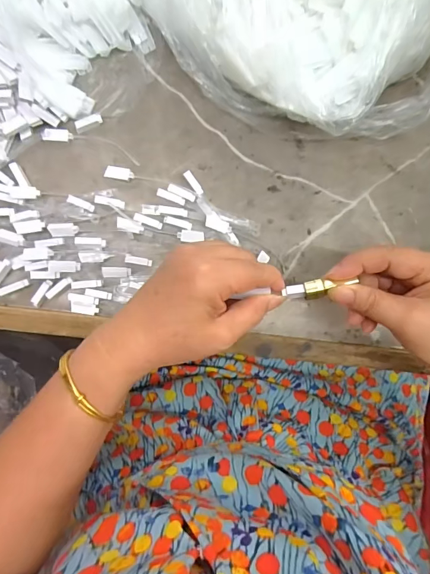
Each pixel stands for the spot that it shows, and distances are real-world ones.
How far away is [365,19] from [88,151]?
9.91 inches

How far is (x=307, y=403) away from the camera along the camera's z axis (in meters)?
0.395

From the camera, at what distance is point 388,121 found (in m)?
0.331

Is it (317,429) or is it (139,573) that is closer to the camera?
(139,573)

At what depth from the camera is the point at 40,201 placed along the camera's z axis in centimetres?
34.0

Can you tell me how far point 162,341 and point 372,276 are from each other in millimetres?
165

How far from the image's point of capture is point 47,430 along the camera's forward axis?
247 millimetres

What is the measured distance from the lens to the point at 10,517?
0.239 metres

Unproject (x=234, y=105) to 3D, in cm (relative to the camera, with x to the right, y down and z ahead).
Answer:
(1.7, -16.2, 34.4)

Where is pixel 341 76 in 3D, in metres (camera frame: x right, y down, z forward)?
(0.100, -0.165, 0.303)

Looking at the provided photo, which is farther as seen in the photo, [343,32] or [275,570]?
[343,32]

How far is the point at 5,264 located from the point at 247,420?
0.256 m

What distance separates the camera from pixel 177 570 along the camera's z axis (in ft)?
0.596

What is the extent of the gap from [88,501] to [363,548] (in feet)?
0.795

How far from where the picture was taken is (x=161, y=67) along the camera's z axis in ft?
1.161

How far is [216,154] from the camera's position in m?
0.355

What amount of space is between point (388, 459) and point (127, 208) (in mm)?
346

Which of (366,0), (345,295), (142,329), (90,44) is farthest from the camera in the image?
(90,44)

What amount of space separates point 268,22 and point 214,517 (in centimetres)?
33.4

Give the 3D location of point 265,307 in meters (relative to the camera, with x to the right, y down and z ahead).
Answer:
(0.035, 0.014, 0.268)

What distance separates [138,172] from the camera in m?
0.349

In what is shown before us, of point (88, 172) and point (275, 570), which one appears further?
point (88, 172)

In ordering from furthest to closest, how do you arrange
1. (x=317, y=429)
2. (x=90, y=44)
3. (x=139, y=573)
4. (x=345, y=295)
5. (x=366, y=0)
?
(x=317, y=429) > (x=90, y=44) > (x=366, y=0) > (x=345, y=295) > (x=139, y=573)
